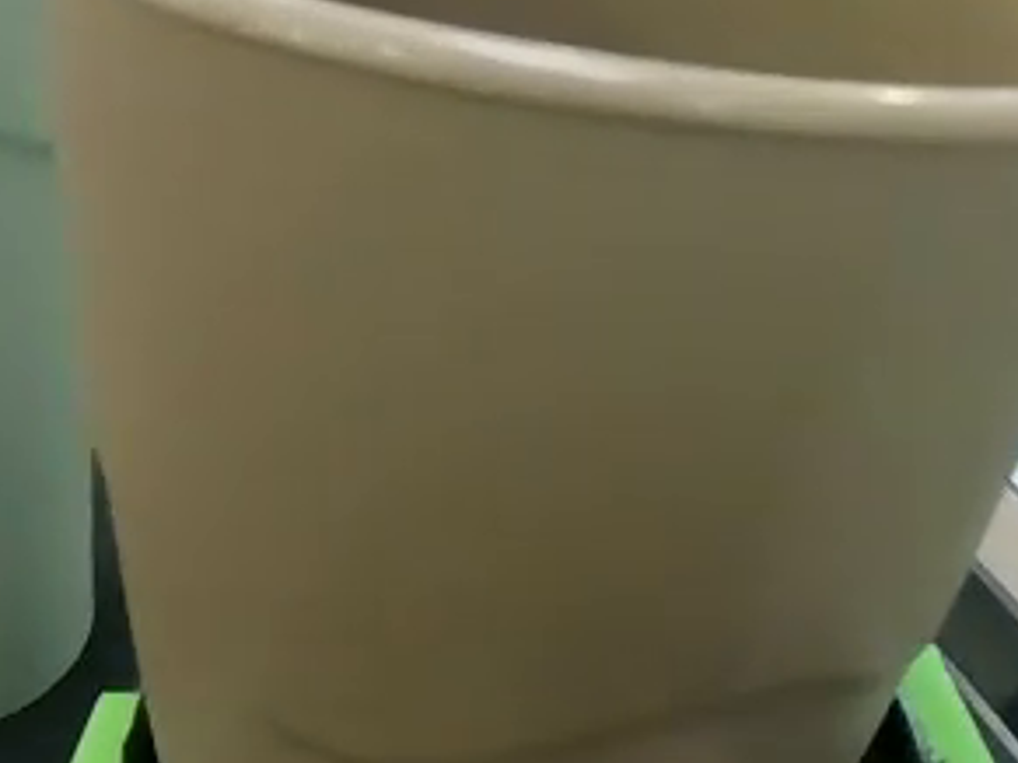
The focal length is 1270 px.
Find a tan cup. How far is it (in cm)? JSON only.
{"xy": [554, 432], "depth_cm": 6.2}
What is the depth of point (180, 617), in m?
0.080
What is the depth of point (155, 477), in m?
0.075
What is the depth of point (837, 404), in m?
0.063
